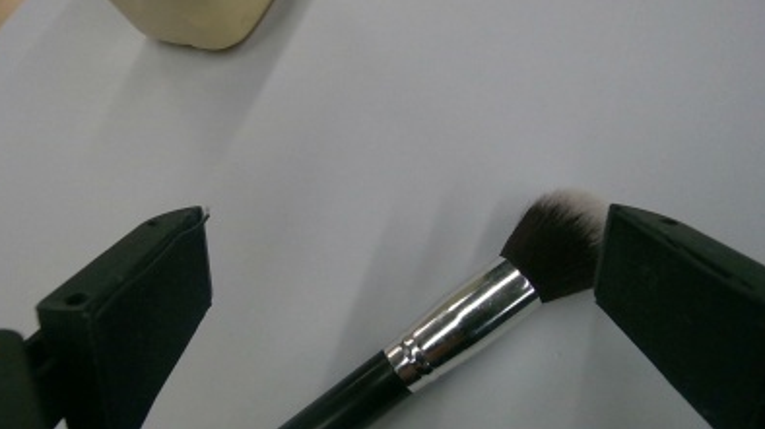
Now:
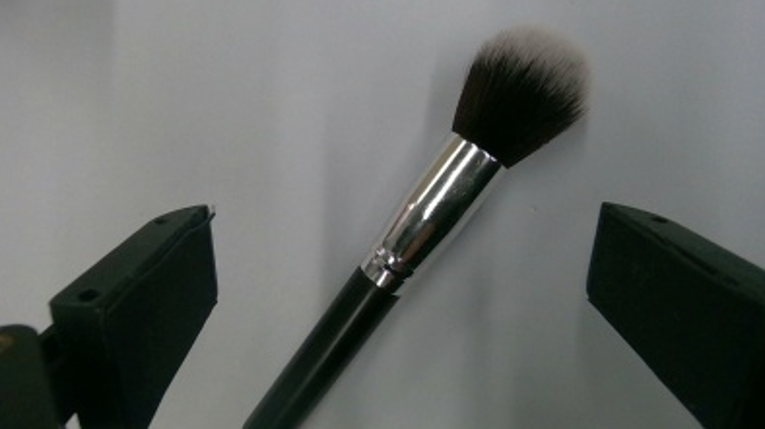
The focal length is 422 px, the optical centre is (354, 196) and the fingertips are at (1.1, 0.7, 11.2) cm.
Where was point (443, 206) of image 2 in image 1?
[477, 314]
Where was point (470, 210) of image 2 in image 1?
[500, 329]
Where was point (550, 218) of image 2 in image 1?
[573, 371]
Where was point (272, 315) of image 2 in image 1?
[278, 381]
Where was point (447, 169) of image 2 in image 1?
[488, 284]
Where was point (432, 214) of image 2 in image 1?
[464, 318]
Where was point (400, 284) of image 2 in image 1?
[417, 379]
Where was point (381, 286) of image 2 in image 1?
[398, 373]
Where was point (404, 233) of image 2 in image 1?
[434, 329]
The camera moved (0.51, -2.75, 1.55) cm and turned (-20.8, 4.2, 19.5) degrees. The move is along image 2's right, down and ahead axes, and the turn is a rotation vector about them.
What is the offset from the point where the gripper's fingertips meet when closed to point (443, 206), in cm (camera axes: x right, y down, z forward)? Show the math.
Match in image 1: (477, 314)
Lens distortion: small
Without the rotation = (477, 314) rotated by (20.8, -4.2, -19.5) degrees = (448, 119)
Disparity in y = 119 - 206 = -87 px
Pixels from centre = 119 - 196 = -77 px
Depth = (focal length × move down - pixels from centre × move ahead) / disparity = (422 × (-2.75) - (-77) × 1.55) / (-87) = (-1160.5 - (-119.35)) / (-87) = -1041.15 / (-87) = 12.0 cm
Right of the camera = (x - centre x) × depth / focal length = (443 - 354) × 12.0 / 422 = 2.5 cm
Down from the camera = (y - centre y) × depth / focal length = (206 - 196) × 12.0 / 422 = 0.3 cm
From the fingertips = (right, down, depth) - fingertips = (2.5, 0.3, 12.0) - (1.1, 0.7, 11.2) = (1.4, -0.4, 0.8) cm
If I closed now, would that point be between the fingertips? maybe
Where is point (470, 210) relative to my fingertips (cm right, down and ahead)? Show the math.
Match in image 1: (500, 329)
Lens distortion: small
Without the rotation = (500, 329) rotated by (20.8, -4.2, -19.5) degrees = (472, 125)
Disparity in y = 125 - 210 = -85 px
Pixels from centre = 125 - 196 = -71 px
Depth = (focal length × move down - pixels from centre × move ahead) / disparity = (422 × (-2.75) - (-71) × 1.55) / (-85) = (-1160.5 - (-110.05)) / (-85) = -1050.45 / (-85) = 12.4 cm
Right of the camera = (x - centre x) × depth / focal length = (470 - 354) × 12.4 / 422 = 3.4 cm
Down from the camera = (y - centre y) × depth / focal length = (210 - 196) × 12.4 / 422 = 0.4 cm
From the fingertips = (right, down, depth) - fingertips = (3.4, 0.4, 12.4) - (1.1, 0.7, 11.2) = (2.3, -0.3, 1.2) cm
If I closed now, would that point be between the fingertips? maybe
